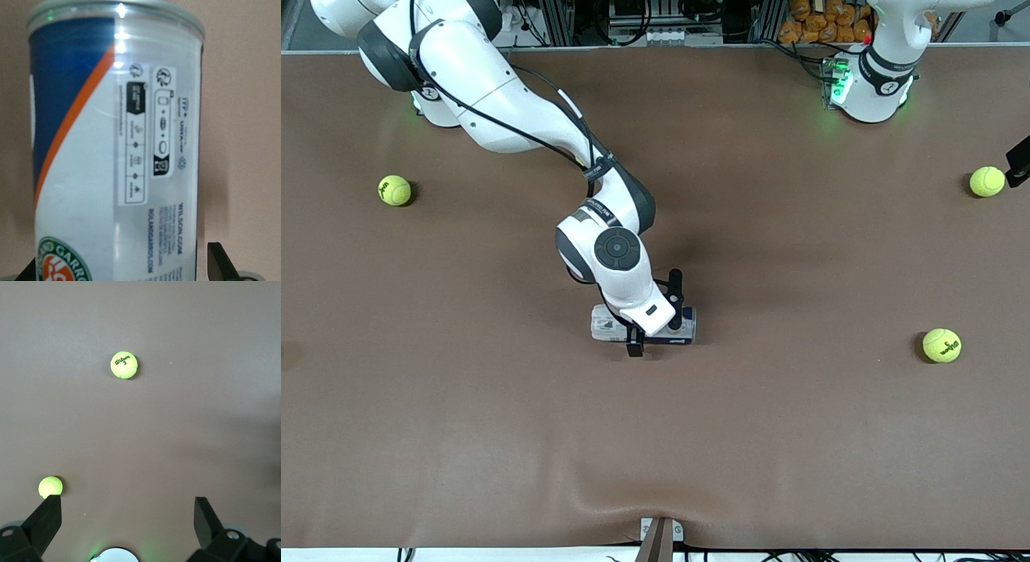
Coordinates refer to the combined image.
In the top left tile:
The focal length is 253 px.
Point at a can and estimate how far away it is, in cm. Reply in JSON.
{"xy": [117, 163], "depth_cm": 8.5}
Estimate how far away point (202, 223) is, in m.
0.166
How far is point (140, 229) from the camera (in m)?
0.089
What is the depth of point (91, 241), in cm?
8.7
